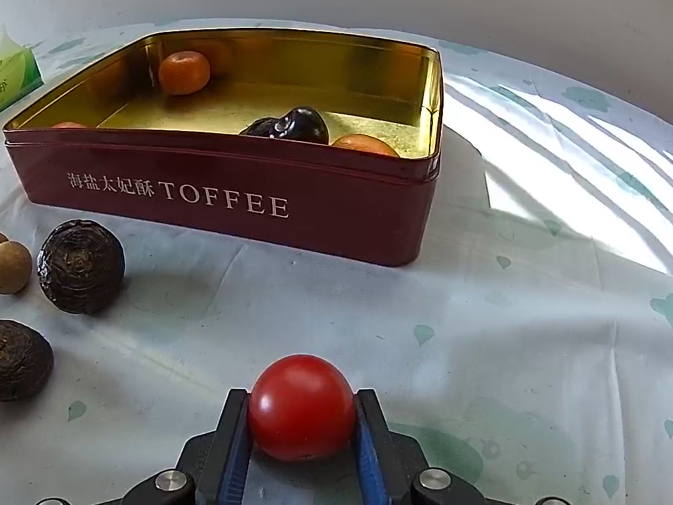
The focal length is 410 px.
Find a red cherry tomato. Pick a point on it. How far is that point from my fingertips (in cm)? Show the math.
Where the fingertips would meet: pixel (305, 412), depth ≈ 12.9 cm
Red cherry tomato: pixel (301, 406), depth ≈ 10.3 cm
Ahead = object depth - fingertip depth = 10.3 - 12.9 = -2.6 cm
Right of the fingertips ≈ -0.1 cm
Down from the fingertips ≈ -0.9 cm
Distance = √(ahead² + right² + down²) = √((-2.6)² + (-0.1)² + (-0.9)²) = 2.8 cm
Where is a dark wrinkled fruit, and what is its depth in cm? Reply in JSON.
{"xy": [79, 259], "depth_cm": 14.4}
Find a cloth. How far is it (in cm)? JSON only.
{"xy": [608, 329], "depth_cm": 14.7}
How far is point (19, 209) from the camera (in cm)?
20.5
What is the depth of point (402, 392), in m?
0.13
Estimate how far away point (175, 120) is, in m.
0.26
